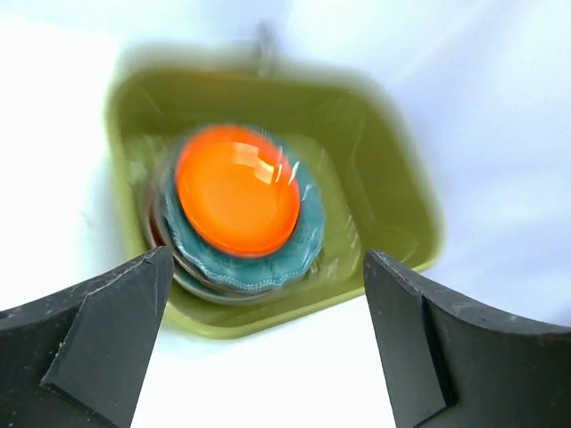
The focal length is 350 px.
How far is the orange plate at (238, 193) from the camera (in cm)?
42.9
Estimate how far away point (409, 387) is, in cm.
9.8
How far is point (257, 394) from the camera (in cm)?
43.9
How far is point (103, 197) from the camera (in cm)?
44.1
